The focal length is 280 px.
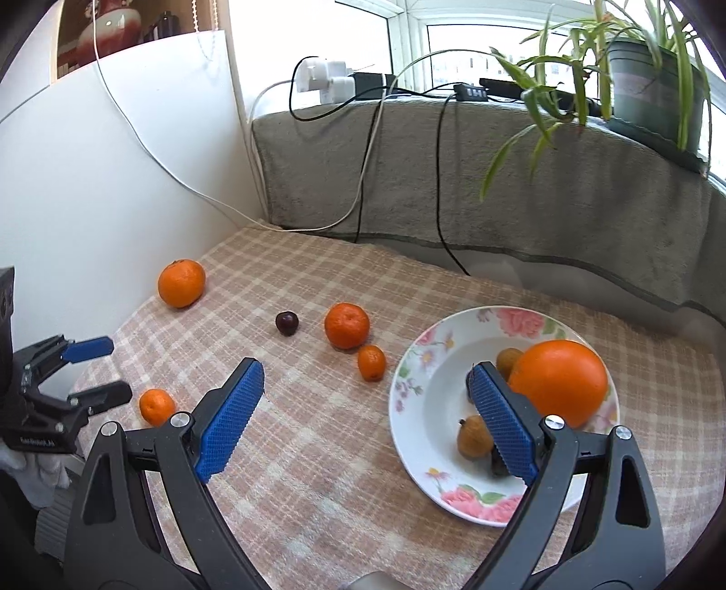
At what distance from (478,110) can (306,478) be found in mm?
351

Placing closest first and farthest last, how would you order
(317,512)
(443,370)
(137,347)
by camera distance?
(317,512)
(443,370)
(137,347)

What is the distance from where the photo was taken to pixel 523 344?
0.684ft

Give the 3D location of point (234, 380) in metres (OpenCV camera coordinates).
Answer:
(-0.048, 0.034, 0.090)

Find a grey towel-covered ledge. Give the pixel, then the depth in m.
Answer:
(454,182), 0.285 m

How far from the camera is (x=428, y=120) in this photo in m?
0.256

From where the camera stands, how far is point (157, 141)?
28.9 cm

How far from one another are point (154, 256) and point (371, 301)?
34.9 centimetres

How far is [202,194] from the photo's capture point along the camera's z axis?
39.2cm

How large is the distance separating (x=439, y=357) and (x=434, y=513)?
119 millimetres

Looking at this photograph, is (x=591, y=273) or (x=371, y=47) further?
(x=371, y=47)

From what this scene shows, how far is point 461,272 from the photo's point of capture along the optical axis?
33.6 centimetres

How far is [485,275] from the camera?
0.330 metres

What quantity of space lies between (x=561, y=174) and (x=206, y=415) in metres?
0.318

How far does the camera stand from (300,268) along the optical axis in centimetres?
36.3

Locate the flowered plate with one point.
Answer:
[422, 390]

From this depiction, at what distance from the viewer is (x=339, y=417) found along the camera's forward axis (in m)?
0.200

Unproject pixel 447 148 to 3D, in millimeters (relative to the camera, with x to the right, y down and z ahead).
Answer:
(88, -148, 265)

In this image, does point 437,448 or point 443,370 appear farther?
point 443,370
